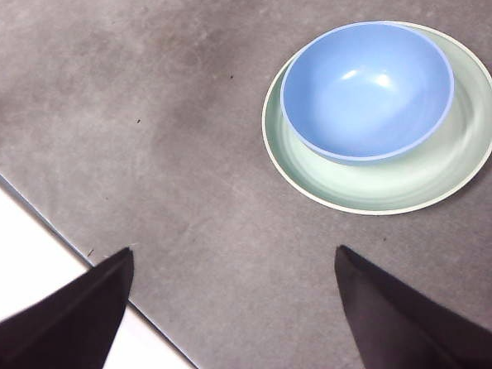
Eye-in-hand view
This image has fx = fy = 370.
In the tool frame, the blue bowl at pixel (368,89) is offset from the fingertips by 13.5 cm right, 1.1 cm up and 27.6 cm forward.
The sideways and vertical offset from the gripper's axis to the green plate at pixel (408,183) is 15.0 cm right and 5.7 cm down.
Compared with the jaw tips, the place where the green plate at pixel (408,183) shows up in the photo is higher.
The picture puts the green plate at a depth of 32.5 cm.
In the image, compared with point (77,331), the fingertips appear higher.
